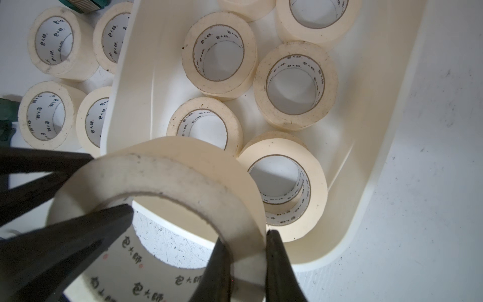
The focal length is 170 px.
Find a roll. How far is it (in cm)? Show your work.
Position in the image: (218, 27)
Endpoints: (184, 44), (256, 65)
Span in pixels = √((256 − 184)² + (65 − 44)²) = 75 px
Physical span ≈ 11.8 cm
Distance = focal length × physical span / span in pixels = 170 × 11.8 / 75 = 26.7 cm
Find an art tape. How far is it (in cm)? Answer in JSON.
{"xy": [51, 101], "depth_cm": 30.8}
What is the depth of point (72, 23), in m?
0.292
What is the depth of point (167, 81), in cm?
29.8
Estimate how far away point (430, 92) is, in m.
0.255
